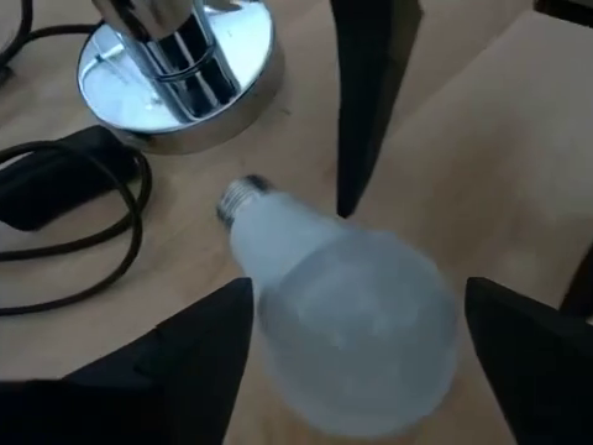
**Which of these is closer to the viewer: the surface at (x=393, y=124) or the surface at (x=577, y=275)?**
The surface at (x=577, y=275)

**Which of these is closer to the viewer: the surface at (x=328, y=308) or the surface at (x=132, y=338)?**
The surface at (x=328, y=308)

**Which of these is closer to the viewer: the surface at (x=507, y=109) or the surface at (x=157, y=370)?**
The surface at (x=157, y=370)

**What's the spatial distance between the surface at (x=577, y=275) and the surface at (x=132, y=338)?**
Approximately 15.7 cm

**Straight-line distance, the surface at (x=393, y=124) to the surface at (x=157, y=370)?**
Approximately 15.2 cm

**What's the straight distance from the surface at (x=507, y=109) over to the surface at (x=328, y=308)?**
Approximately 13.6 cm

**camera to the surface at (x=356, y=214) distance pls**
Approximately 16.7 cm

